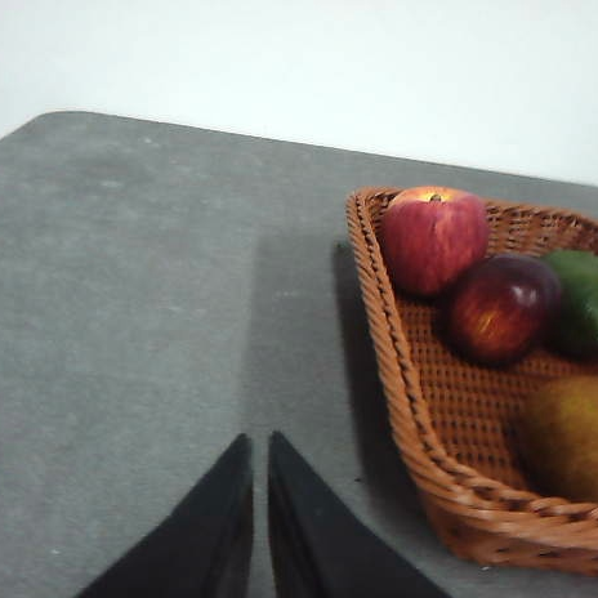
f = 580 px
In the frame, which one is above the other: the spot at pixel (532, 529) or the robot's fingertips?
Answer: the robot's fingertips
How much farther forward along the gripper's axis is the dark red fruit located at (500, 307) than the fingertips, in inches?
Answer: 7.6 inches
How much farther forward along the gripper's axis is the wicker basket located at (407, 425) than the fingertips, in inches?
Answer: 3.3 inches
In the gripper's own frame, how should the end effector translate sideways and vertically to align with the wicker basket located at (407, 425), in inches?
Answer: 2.1 inches right, 1.8 inches down
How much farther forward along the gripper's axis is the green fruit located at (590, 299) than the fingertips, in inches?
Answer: 8.4 inches
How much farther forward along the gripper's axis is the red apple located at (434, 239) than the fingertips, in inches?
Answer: 9.8 inches
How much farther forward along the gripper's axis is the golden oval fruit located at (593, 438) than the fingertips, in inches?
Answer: 4.3 inches
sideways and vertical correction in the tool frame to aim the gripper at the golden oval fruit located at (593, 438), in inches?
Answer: 5.5 inches right, 2.7 inches down
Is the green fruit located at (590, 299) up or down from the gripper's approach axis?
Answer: down
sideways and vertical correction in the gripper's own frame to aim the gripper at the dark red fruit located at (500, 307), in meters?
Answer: 0.129 meters right, 0.039 meters down
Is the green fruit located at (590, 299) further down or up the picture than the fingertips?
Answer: up
